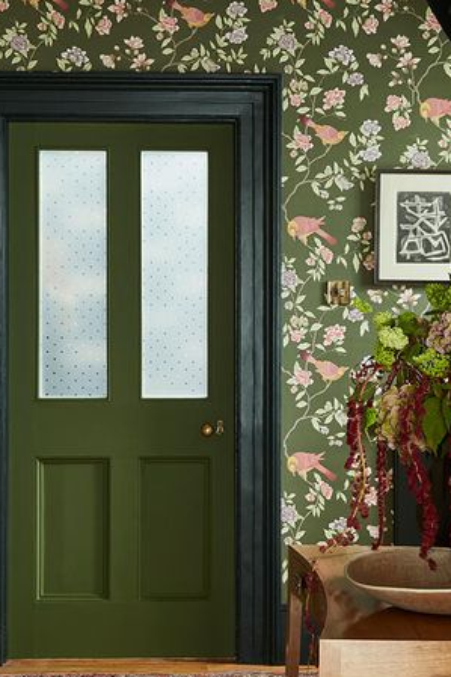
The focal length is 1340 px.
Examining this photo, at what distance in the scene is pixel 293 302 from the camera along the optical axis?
206 inches

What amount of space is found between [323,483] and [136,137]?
1.54 metres

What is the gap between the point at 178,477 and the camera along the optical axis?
5303 millimetres

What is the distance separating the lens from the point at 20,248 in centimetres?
526

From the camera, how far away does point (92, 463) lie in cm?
530

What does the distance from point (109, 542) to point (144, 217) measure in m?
1.29

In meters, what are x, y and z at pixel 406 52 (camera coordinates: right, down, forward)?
(0.71, -1.12, 5.22)

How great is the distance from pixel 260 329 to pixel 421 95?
111 centimetres

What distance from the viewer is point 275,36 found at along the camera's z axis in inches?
205

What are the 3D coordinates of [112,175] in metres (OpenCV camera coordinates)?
(-0.45, -0.65, 5.28)

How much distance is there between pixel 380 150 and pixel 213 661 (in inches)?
82.9

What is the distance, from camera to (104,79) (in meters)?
5.17

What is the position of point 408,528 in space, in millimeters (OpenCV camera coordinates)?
(648, 675, 4810)

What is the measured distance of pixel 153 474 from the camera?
5.30 m

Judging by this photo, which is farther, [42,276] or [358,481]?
[42,276]

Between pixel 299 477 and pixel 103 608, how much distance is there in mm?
939

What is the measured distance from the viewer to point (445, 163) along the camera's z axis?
5.26 metres

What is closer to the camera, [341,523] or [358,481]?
[358,481]

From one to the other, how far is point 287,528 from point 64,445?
0.93 metres

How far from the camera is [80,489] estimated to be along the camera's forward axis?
5.30 metres
